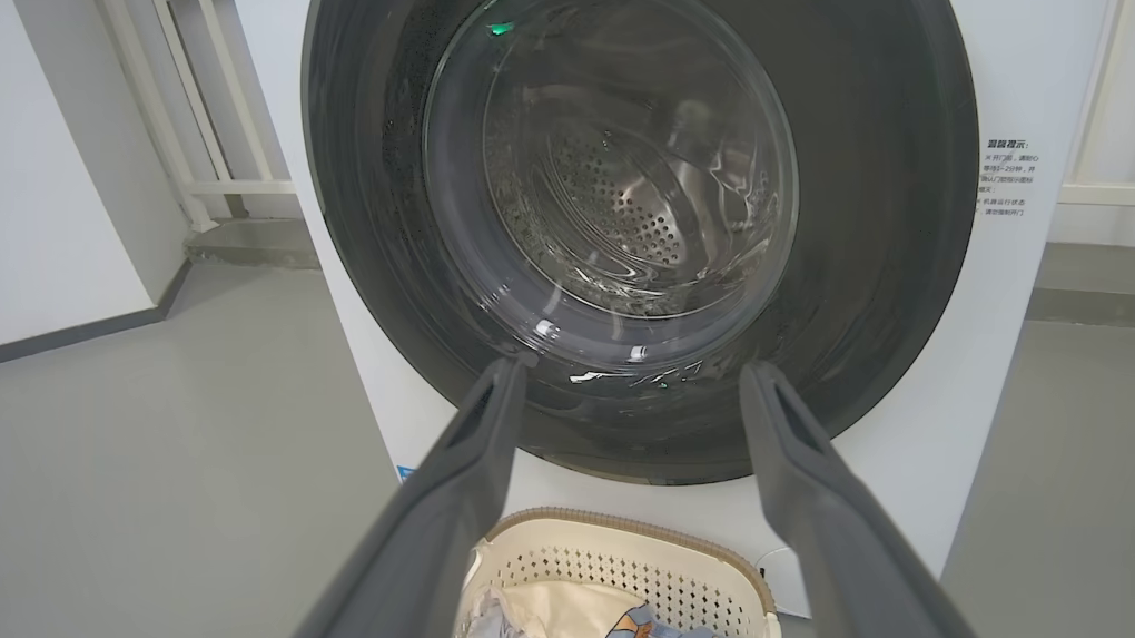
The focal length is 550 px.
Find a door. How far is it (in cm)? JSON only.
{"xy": [884, 165], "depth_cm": 29.8}
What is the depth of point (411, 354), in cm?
48.8
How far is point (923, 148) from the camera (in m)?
0.282
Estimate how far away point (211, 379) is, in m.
1.075
